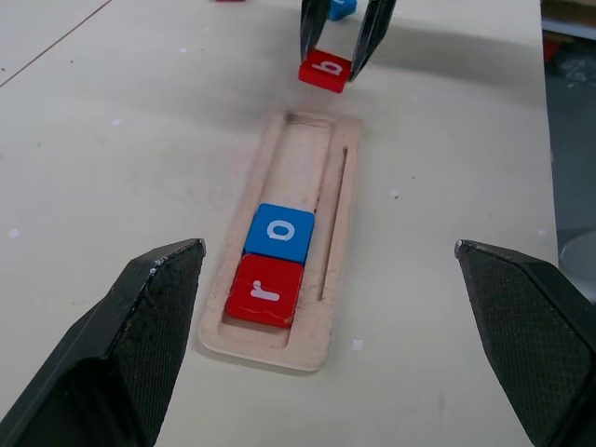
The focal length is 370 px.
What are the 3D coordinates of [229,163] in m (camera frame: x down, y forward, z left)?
(-0.036, 0.216, 0.040)

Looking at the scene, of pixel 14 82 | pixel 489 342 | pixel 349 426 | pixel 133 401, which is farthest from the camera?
pixel 14 82

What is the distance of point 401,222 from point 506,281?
0.12 m

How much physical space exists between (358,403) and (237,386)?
0.05 m

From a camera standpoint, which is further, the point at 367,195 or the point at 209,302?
the point at 367,195

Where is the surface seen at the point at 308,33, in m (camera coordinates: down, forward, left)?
(-0.127, 0.243, -0.007)

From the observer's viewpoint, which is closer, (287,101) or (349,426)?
(349,426)

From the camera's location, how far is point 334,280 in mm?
179

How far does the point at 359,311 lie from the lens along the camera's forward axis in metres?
0.17

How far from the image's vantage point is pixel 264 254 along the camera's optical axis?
0.18m

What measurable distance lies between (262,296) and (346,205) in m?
0.07

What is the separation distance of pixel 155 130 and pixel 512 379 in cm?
22.2

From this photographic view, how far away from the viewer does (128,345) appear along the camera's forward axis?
6.1cm

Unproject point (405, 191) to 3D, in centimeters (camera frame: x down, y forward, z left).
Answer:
(-2.0, 21.4, -6.3)

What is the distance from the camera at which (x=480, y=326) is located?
0.300 ft

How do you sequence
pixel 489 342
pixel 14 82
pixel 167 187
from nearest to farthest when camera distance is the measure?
pixel 489 342
pixel 167 187
pixel 14 82

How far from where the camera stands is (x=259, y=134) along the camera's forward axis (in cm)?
23.1

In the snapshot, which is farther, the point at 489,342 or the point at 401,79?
the point at 401,79

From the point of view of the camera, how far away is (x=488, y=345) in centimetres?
8.7

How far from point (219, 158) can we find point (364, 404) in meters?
0.15

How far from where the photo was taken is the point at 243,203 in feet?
0.66

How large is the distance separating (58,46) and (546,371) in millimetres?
350

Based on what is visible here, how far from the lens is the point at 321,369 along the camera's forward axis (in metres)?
0.16
